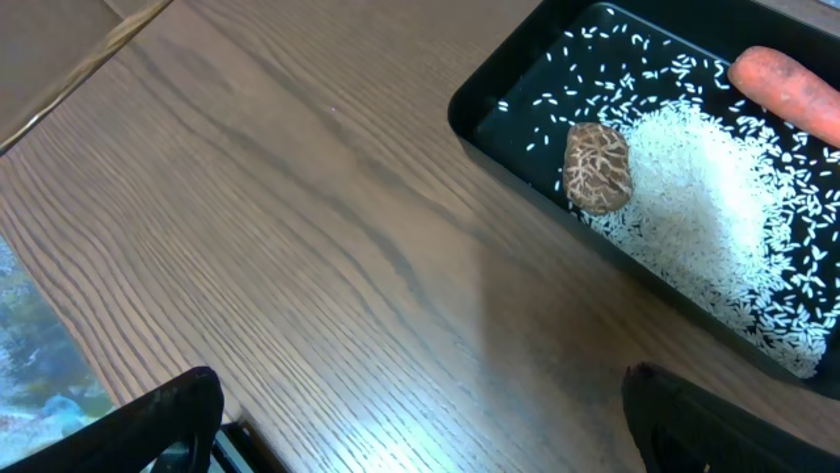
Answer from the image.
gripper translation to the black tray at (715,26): right 19.8 cm / up 7.4 cm / forward 24.9 cm
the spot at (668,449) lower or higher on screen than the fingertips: lower
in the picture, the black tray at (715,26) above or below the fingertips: above
